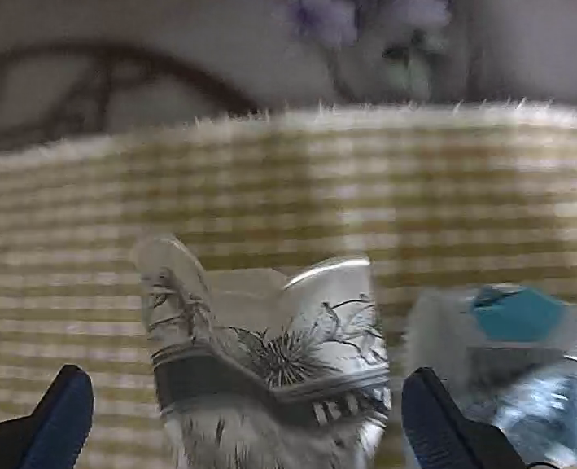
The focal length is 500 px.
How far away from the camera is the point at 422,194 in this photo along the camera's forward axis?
0.589ft

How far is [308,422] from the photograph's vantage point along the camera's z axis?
12.7 cm

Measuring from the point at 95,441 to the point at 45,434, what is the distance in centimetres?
9.2

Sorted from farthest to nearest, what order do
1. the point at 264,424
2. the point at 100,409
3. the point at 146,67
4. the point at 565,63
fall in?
the point at 146,67 → the point at 565,63 → the point at 100,409 → the point at 264,424

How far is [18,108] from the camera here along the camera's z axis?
235mm

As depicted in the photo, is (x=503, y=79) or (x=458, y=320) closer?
(x=458, y=320)

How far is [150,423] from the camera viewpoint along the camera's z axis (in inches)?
6.32

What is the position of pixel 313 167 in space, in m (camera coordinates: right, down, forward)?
(0.010, -0.026, 0.190)

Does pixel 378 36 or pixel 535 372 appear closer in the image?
pixel 535 372

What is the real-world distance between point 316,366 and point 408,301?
0.044 metres

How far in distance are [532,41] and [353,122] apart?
0.338 feet

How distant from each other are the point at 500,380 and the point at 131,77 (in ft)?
0.677

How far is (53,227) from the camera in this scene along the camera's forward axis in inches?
7.78

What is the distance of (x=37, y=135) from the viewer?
224 mm

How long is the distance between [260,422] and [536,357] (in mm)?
77

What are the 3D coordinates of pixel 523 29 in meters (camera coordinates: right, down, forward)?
(0.115, -0.098, 0.209)

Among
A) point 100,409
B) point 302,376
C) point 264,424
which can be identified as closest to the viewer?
point 264,424

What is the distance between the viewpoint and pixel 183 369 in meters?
0.120

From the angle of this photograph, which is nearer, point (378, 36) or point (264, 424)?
point (264, 424)

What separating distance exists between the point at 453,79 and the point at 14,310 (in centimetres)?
21.1

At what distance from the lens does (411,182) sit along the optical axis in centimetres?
18.2

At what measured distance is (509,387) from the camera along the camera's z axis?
12.4 centimetres

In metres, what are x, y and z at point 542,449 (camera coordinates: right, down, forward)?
(0.073, 0.060, 0.120)
